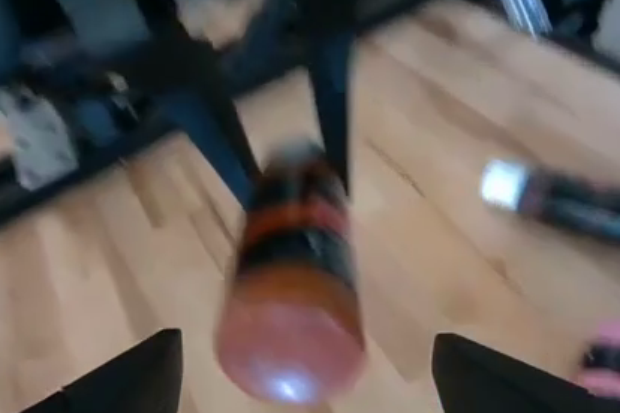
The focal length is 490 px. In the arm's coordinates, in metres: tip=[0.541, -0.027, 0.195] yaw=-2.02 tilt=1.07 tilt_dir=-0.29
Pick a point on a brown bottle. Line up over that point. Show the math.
Brown bottle: pixel (292, 356)
Going straight down, the gripper lands at: (309, 350)
Gap right in the image ≈ -0.001 m
Gap up in the image ≈ -0.006 m
Image right, in the arm's axes = (cos(yaw), sin(yaw)) = (cos(-2.02), sin(-2.02)) = (-0.434, -0.901)
Image up, in the arm's axes = (-sin(yaw), cos(yaw)) = (0.901, -0.434)
Move = gap right × image right + gap up × image up = -0.001 × (-0.434, -0.901) + (-0.006) × (0.901, -0.434) = (-0.005, 0.004) m
Goal = tip + move = (0.541, -0.027) + (-0.005, 0.004) = (0.536, -0.023) m
Length of the move = √((-0.005)² + 0.004²) = 0.006 m
Lined up already (within 0.02 m)? 0.006 < 0.02, so yes
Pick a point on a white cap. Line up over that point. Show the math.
White cap: pixel (505, 174)
Going straight down, the gripper lands at: (309, 350)
Gap right in the image ≈ 0.108 m
Gap up in the image ≈ 0.186 m
Image right, in the arm's axes = (cos(yaw), sin(yaw)) = (cos(-2.02), sin(-2.02)) = (-0.434, -0.901)
Image up, in the arm's axes = (-sin(yaw), cos(yaw)) = (0.901, -0.434)
Move = gap right × image right + gap up × image up = 0.108 × (-0.434, -0.901) + 0.186 × (0.901, -0.434) = (0.121, -0.178) m
Goal = tip + move = (0.541, -0.027) + (0.121, -0.178) = (0.662, -0.205) m
Length of the move = √(0.121² + (-0.178)²) = 0.215 m
Lined up already (within 0.02 m)? 0.215 ≥ 0.02, so no
